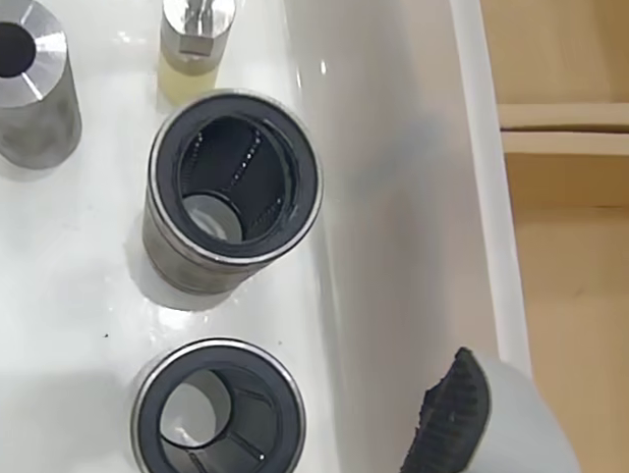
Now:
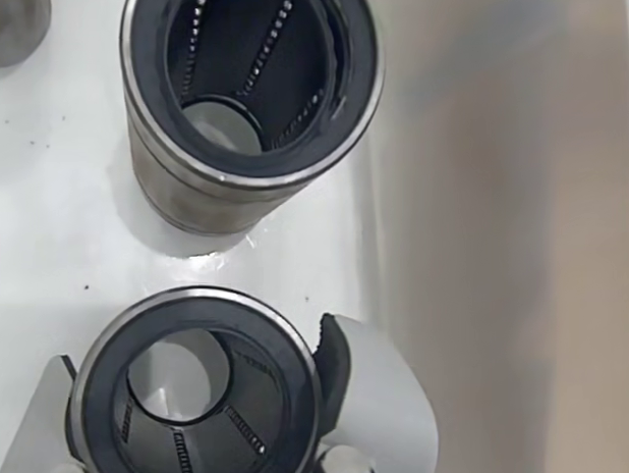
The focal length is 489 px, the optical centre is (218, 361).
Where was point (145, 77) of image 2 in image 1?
[165, 194]
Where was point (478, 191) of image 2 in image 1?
[398, 261]
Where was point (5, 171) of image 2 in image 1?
[44, 247]
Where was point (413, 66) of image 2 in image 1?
[351, 171]
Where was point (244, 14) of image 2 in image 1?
[229, 146]
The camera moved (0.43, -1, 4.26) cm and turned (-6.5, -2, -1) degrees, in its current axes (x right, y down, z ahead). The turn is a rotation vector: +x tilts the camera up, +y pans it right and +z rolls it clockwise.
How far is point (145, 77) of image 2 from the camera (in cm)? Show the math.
Same point in image 1: (165, 194)
Lens distortion: small
Corrected for the turn = (165, 194) rotated by (6.5, 2, 1) degrees = (184, 129)
Disparity in y = 129 − 77 = 52 px
Pixels from centre = 129 − 361 = -232 px
Depth = (focal length × move down − pixels from centre × move ahead) ÷ disparity = (489 × (-1) − (-232) × 4.26) ÷ 52 = (-489 − (-988.32)) ÷ 52 = 499.32 ÷ 52 = 9.6 cm
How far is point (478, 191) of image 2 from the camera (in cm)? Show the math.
Same point in image 1: (398, 261)
Lens distortion: too large to triangulate
Estimated depth ≈ 11.8 cm
